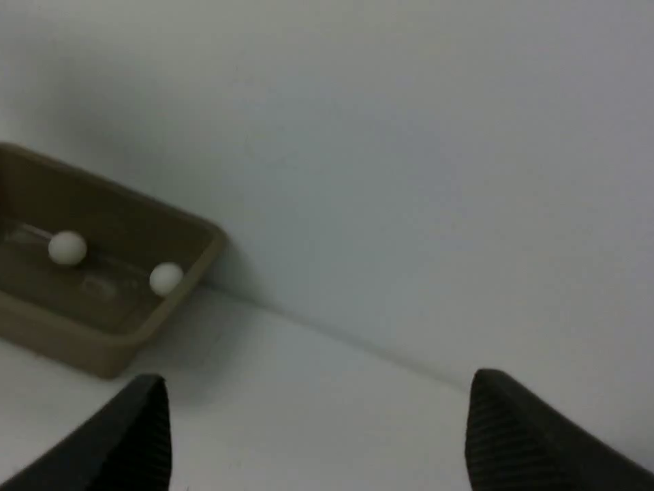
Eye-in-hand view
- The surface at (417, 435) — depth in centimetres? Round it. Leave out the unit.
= 64
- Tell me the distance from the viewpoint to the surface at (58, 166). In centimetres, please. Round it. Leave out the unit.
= 69
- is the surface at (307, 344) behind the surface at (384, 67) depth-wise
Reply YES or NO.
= YES
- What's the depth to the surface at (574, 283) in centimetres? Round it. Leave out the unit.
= 63
